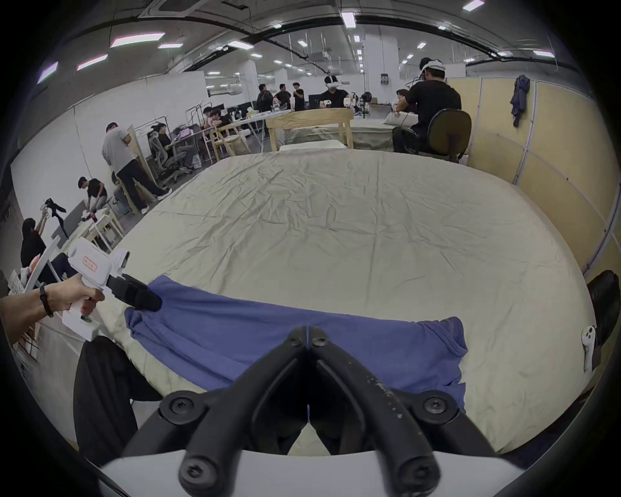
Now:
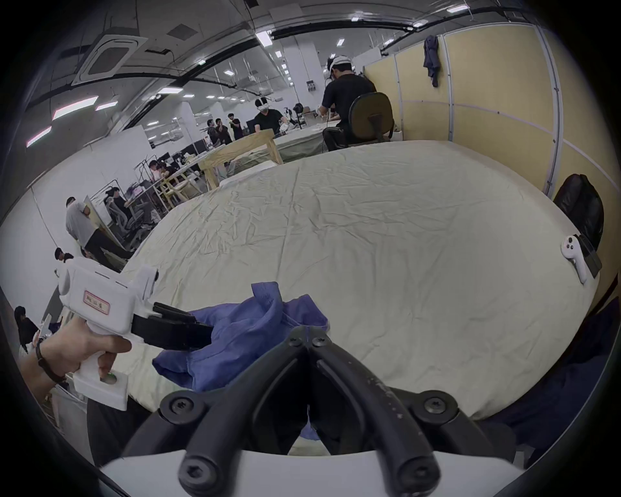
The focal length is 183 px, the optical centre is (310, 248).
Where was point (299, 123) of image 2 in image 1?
[363, 111]
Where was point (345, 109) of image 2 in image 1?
[426, 115]
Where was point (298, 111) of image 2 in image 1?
[365, 99]
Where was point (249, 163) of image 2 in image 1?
[311, 136]
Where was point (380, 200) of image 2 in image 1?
[468, 230]
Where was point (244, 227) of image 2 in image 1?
[321, 206]
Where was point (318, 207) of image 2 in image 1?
[408, 214]
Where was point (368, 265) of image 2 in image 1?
[461, 298]
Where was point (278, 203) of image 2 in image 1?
[361, 192]
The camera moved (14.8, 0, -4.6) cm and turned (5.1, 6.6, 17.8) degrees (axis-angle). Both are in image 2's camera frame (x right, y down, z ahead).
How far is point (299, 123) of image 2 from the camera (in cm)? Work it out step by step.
Match in image 1: (363, 111)
Lens distortion: too large to triangulate
Depth ≈ 500.0 cm
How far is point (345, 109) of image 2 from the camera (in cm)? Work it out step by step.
Match in image 1: (426, 115)
Lens distortion: too large to triangulate
Depth ≈ 116.6 cm
